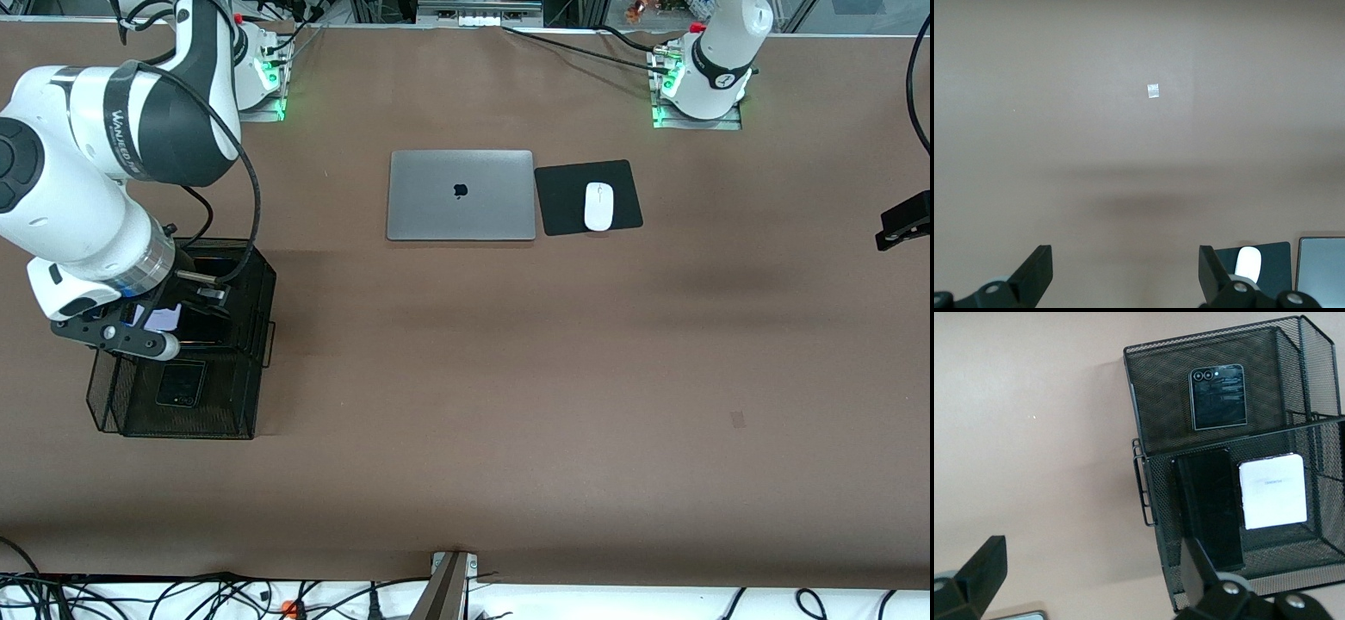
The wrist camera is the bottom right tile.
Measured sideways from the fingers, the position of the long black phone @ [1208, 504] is 0.124 metres to the right.
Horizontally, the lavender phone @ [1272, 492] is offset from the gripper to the right.
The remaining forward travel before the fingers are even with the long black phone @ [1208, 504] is 0.190 metres.
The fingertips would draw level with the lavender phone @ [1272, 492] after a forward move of 0.185 metres.
